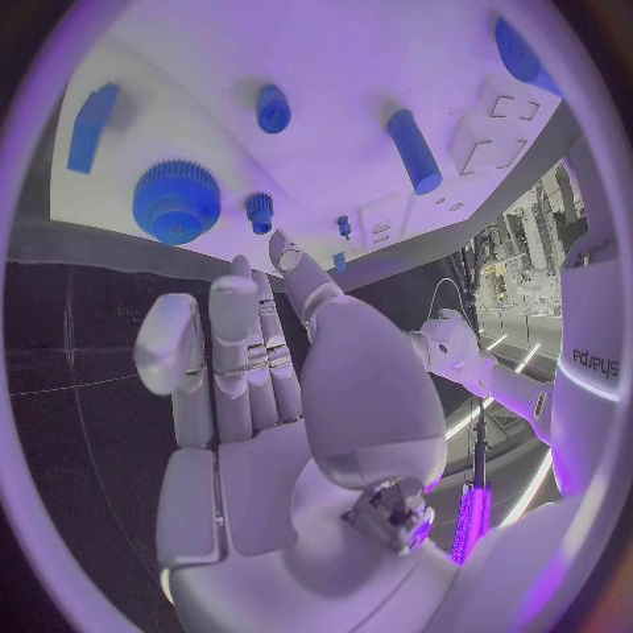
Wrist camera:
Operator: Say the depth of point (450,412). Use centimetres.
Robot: About 117.4 centimetres
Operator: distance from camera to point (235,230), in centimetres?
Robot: About 15.6 centimetres
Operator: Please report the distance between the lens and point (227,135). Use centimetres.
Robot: About 7.0 centimetres
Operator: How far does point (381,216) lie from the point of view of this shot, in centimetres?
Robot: About 19.4 centimetres
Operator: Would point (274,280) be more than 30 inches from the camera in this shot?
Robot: No
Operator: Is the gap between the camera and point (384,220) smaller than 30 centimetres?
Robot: Yes
